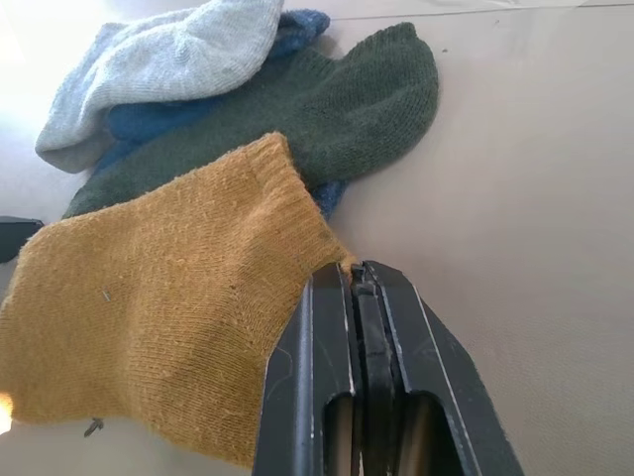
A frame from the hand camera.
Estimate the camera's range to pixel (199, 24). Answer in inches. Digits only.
6.6
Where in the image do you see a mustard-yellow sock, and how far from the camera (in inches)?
(168, 337), 4.0 inches
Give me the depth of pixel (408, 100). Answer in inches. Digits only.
5.4
